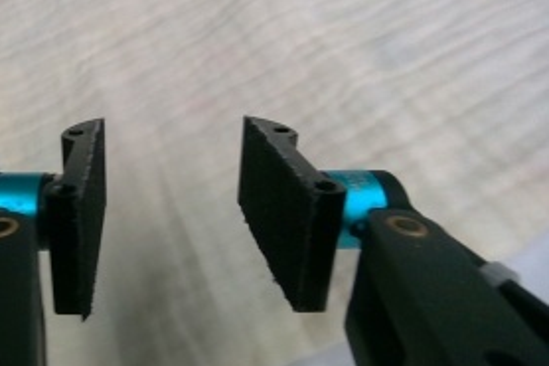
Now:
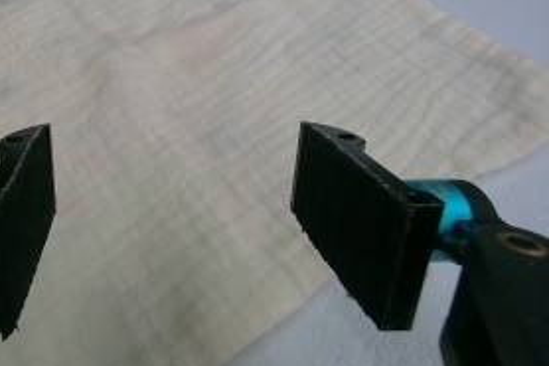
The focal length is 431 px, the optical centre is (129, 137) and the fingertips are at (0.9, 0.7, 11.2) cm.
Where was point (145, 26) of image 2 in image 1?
out of view
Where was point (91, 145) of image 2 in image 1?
[227, 41]
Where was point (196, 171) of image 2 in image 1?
[364, 80]
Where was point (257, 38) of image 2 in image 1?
out of view
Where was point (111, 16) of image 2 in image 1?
out of view
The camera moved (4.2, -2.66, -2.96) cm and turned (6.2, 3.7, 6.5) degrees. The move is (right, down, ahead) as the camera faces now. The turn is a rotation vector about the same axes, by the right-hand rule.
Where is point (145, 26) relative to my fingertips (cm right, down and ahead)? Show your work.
Same point in image 1: out of view, so can't triangulate
Depth by eye ~ 25.1 cm
Right of the camera = (x - centre x) * depth / focal length = (145 - 129) * 25.1 / 431 = 0.9 cm
Down from the camera = (y - centre y) * depth / focal length = (26 - 137) * 25.1 / 431 = -6.5 cm
From the fingertips = (right, down, depth) - fingertips = (0.9, -6.5, 25.1) - (0.9, 0.7, 11.2) = (0.0, -7.2, 13.9) cm
Would the fingertips close on that exact spot? no
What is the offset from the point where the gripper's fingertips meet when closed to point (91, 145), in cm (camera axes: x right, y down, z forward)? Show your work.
Same point in image 1: (227, 41)
Lens distortion: small
Without the rotation = (227, 41) rotated by (-6.2, -3.7, -6.5) degrees = (188, 81)
Shift in x = 188 - 91 = 97 px
Pixels from centre = 188 - 129 = 59 px
Depth = (focal length * move right - pixels from centre * move ahead) / shift = (431 * 4.2 - 59 * (-2.96)) / 97 = (1810.2 - (-174.64)) / 97 = 1984.84 / 97 = 20.5 cm
Right of the camera = (x - centre x) * depth / focal length = (91 - 129) * 20.5 / 431 = -1.8 cm
Down from the camera = (y - centre y) * depth / focal length = (145 - 137) * 20.5 / 431 = 0.4 cm
From the fingertips = (right, down, depth) - fingertips = (-1.8, 0.4, 20.5) - (0.9, 0.7, 11.2) = (-2.7, -0.3, 9.3) cm
Would the fingertips close on that exact spot? no
